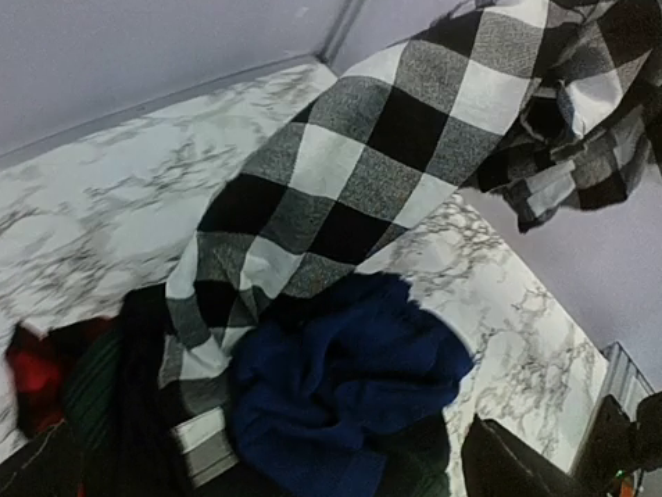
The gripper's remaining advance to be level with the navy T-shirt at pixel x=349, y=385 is 0.182m.
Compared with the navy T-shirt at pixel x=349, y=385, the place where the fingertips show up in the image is lower.
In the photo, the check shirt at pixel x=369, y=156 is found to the right of the gripper.
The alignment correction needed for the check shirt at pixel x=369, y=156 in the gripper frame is 0.047m to the right and 0.022m up.
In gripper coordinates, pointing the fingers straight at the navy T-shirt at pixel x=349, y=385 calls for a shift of 0.059m to the right and 0.163m down.
